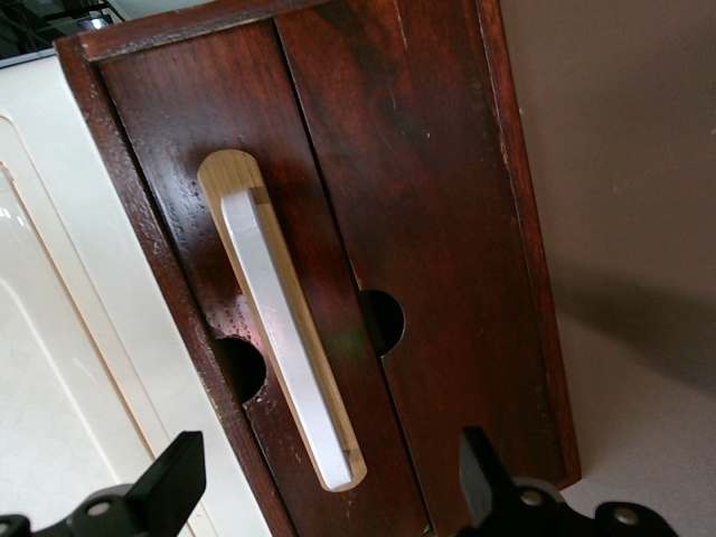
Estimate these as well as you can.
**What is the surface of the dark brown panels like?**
They have a glossy finish with visible grain and a few scuffs.

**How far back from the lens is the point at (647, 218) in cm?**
~17.8 cm.

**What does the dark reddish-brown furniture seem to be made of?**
Wood

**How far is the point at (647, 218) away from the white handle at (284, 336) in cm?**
~16.4 cm.

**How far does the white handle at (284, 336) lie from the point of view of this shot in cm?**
~20.3 cm.

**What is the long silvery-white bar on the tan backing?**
A handle

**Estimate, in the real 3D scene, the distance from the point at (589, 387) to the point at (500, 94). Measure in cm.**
~17.8 cm.

